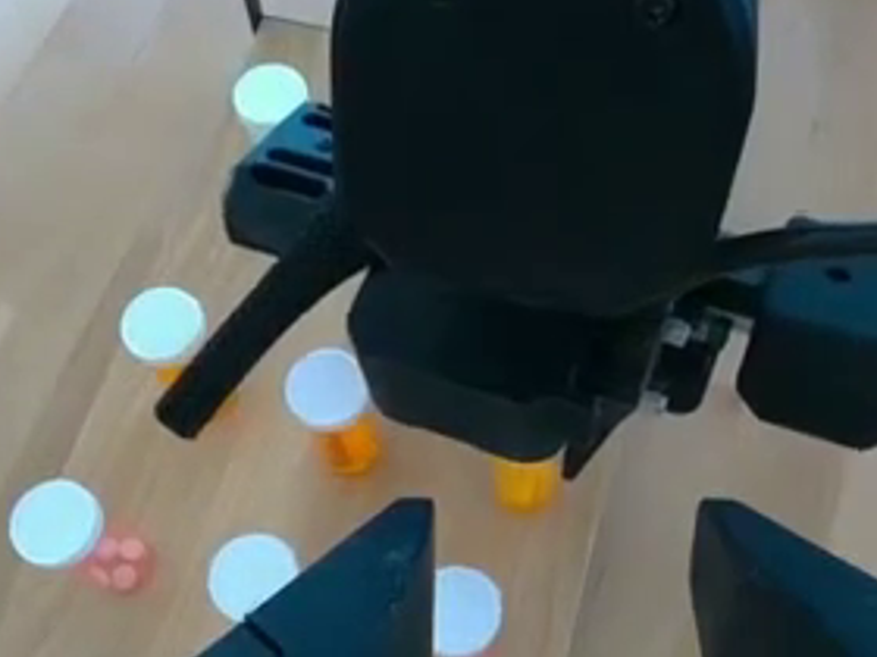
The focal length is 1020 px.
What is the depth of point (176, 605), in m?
0.360
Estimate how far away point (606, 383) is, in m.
0.198
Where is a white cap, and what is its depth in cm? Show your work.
Location: (57, 514)
Edge pixels: (10, 524), (101, 524)
Apparent size = 101 - 10 = 91 px
Actual size: about 2.8 cm
Distance = focal length * actual size / apparent size = 1020 * 2.8 / 91 = 31.4 cm
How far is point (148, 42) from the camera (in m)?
0.517
